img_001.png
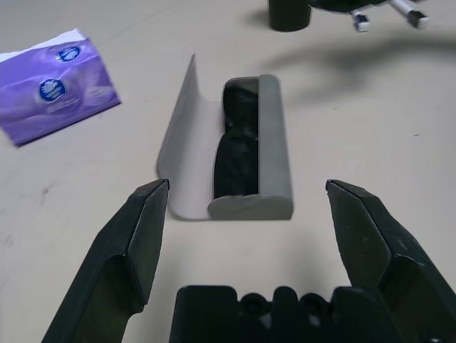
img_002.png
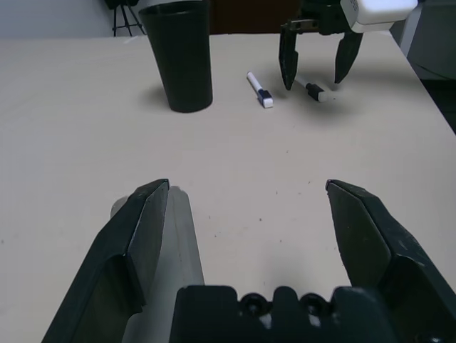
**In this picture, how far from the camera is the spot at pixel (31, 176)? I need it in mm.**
About 285 millimetres

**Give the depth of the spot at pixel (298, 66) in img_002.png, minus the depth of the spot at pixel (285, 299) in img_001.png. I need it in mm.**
389 millimetres

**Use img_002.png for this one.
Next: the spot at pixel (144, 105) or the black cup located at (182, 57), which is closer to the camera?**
The black cup located at (182, 57)

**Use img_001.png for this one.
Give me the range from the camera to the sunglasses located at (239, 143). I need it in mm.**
About 211 millimetres

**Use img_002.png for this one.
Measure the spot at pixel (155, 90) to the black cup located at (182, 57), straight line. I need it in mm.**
About 130 millimetres

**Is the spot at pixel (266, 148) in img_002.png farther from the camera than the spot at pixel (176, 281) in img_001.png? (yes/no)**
Yes

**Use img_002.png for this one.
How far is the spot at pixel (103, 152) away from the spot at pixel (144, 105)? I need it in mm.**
About 113 millimetres

